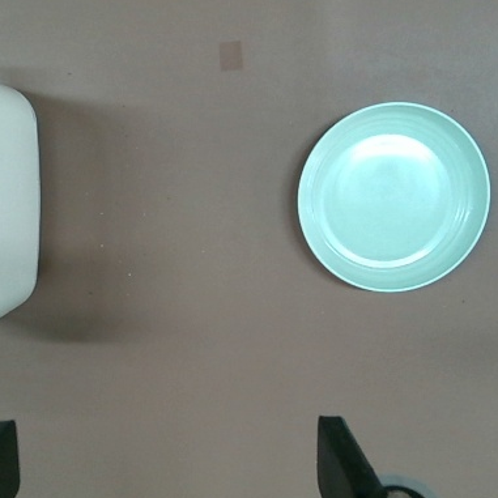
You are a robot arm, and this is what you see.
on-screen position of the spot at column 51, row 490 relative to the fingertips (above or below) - below
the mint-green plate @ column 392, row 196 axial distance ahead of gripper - 387mm
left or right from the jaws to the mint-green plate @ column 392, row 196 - right
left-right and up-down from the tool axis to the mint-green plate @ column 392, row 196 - right: 214mm; up: 73mm
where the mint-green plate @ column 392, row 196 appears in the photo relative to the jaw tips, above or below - above
